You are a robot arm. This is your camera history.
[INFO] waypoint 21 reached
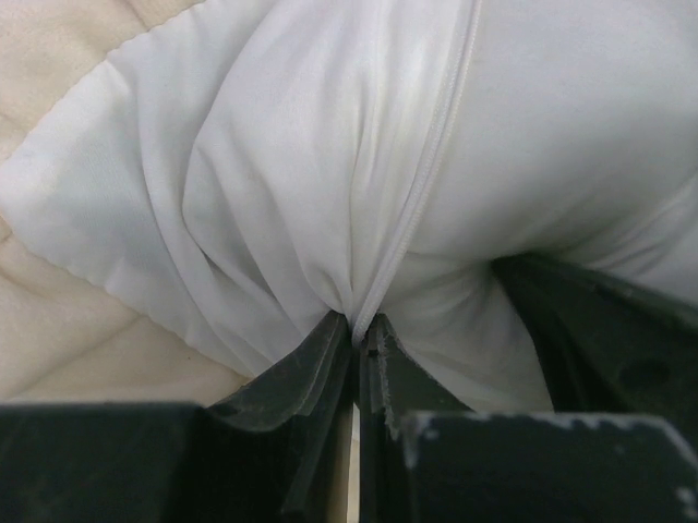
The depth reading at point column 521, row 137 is 11.8 cm.
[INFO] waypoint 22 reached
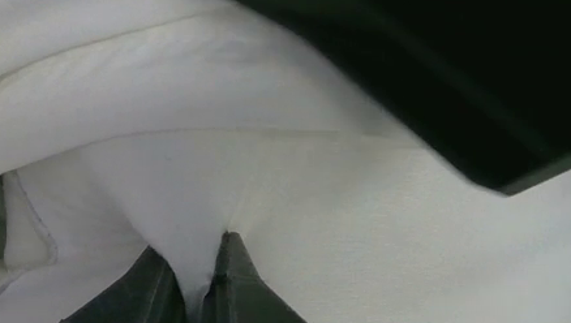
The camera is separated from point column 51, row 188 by 14.5 cm.
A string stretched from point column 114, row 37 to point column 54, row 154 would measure 3.4 cm.
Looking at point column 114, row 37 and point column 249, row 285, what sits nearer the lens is point column 249, row 285.
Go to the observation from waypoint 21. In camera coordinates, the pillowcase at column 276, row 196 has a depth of 12.5 cm.
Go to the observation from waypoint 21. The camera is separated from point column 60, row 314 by 14.6 cm.
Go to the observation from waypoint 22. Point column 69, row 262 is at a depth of 14.7 cm.
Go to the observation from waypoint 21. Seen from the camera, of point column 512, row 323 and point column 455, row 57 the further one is point column 512, row 323.
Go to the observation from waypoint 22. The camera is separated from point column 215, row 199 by 14.8 cm.
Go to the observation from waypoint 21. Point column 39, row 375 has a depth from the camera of 14.5 cm.
